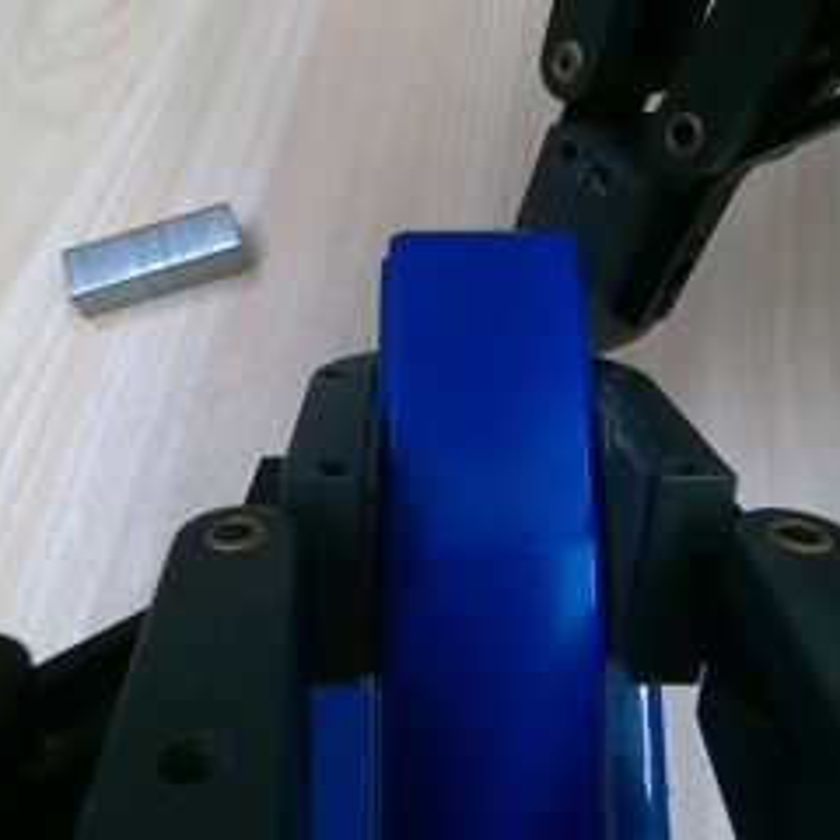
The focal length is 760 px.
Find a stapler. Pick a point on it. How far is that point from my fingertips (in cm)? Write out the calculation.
Where the fingertips would meet: pixel (491, 433), depth ≈ 11.2 cm
Stapler: pixel (488, 526), depth ≈ 7.3 cm
Forward = object depth - fingertip depth = 7.3 - 11.2 = -3.9 cm
Right of the fingertips ≈ -0.4 cm
Down from the fingertips ≈ 0.8 cm
Total distance = √(forward² + right² + down²) = √((-3.9)² + (-0.4)² + 0.8²) = 4.0 cm
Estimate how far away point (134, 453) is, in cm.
14.4
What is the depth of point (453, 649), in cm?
7.0
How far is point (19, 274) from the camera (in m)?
0.164
